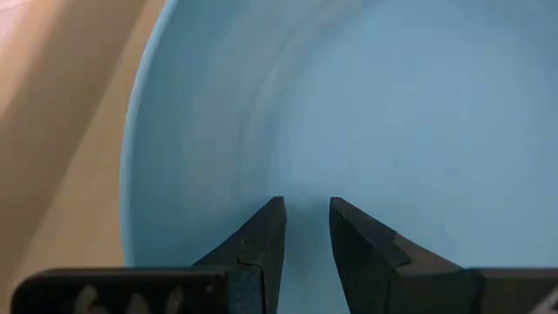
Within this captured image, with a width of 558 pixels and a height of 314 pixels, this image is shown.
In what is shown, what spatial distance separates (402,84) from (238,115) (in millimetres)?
69

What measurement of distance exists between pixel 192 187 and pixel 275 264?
43 mm

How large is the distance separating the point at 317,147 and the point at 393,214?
0.140 ft

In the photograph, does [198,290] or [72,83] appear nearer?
[198,290]

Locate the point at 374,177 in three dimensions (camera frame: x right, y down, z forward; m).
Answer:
(0.039, 0.007, 0.118)

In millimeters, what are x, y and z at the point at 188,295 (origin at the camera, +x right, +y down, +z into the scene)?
(-12, 17, 36)

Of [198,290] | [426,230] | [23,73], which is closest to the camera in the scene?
[198,290]

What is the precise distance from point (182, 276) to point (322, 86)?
97 millimetres

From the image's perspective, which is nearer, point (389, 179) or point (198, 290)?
point (198, 290)

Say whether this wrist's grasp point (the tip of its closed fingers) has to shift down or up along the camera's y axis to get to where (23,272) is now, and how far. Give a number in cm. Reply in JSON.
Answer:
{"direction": "down", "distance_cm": 2.4}

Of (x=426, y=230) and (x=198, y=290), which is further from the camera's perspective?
(x=426, y=230)

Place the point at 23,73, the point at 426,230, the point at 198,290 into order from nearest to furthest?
the point at 198,290, the point at 23,73, the point at 426,230

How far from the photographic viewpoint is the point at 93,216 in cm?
11.2

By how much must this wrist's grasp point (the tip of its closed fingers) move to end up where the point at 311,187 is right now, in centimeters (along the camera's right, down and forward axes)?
(0.2, -0.8, 0.5)

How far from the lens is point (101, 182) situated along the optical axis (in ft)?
0.370

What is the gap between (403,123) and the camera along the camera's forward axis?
119mm

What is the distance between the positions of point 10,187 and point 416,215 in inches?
6.25

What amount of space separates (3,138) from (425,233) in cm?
16.5

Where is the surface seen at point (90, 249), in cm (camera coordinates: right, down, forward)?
(-7.7, 3.6, 11.2)

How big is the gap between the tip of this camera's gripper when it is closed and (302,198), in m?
0.006

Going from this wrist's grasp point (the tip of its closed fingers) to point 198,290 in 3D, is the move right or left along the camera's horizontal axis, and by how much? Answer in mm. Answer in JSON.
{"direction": "left", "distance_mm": 21}

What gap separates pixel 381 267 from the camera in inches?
2.48

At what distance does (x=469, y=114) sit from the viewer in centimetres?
12.0

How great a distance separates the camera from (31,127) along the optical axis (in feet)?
0.338

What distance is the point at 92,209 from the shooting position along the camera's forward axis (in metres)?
0.112

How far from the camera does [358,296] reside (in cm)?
7.7

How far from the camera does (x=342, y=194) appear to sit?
4.61 inches
